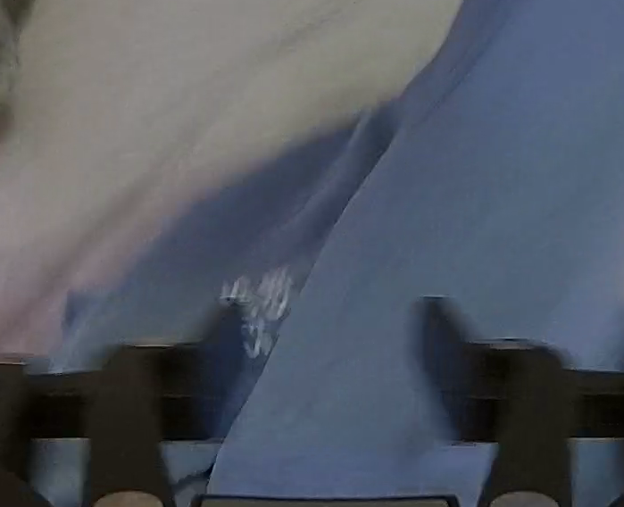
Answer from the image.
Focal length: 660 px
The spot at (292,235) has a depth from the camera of 10.6 in.
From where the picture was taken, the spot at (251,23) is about 16.5 in away.
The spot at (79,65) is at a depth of 17.4 in.
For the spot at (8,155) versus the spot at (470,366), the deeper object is the spot at (8,155).
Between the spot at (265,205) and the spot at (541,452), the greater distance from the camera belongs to the spot at (265,205).
